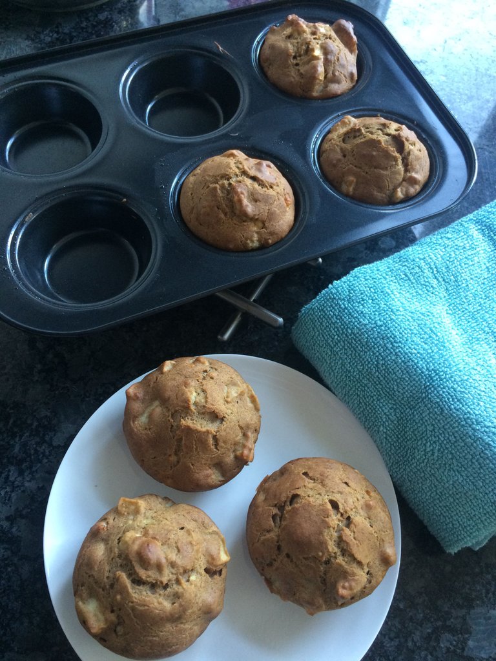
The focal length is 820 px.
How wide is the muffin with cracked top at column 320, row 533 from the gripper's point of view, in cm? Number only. 7.3
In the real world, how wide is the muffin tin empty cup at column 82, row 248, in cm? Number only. 8.2
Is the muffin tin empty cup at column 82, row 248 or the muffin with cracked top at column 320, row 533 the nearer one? muffin with cracked top
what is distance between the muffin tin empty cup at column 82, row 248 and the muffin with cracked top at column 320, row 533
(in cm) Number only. 22.3
